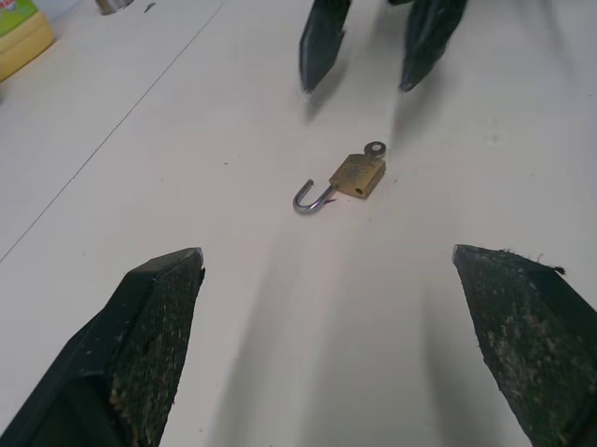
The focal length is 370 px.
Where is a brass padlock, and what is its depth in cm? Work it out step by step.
Position in the image: (361, 171)
Opposite edges: (300, 212), (382, 161)
Span in the image = sqrt((382 - 300)^2 + (212 - 161)^2) = 97 px
Physical span ≈ 5.1 cm
Distance from the camera = focal length * physical span / span in the image = 370 * 5.1 / 97 = 19.5 cm
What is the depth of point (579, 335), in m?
0.06
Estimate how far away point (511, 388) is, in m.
0.08
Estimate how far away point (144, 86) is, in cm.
35.4
